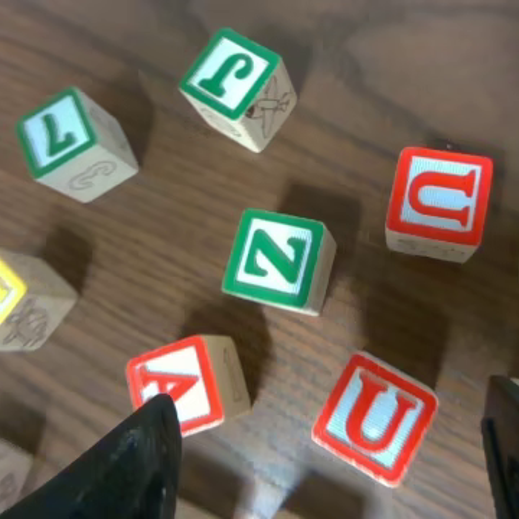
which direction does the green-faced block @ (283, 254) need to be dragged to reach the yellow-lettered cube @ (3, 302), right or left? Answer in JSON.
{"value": "left"}

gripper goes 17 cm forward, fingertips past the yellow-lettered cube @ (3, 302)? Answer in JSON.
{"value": true}

